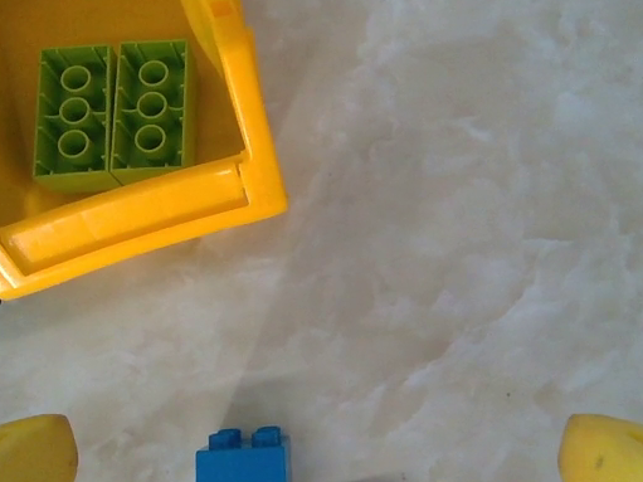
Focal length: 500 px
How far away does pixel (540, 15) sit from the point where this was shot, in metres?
0.259 metres
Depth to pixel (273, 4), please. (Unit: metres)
0.260 metres
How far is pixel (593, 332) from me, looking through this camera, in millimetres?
215 millimetres
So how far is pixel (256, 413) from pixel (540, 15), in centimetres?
24.2 centimetres
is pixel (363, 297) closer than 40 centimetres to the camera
Yes
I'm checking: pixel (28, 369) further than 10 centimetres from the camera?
Yes
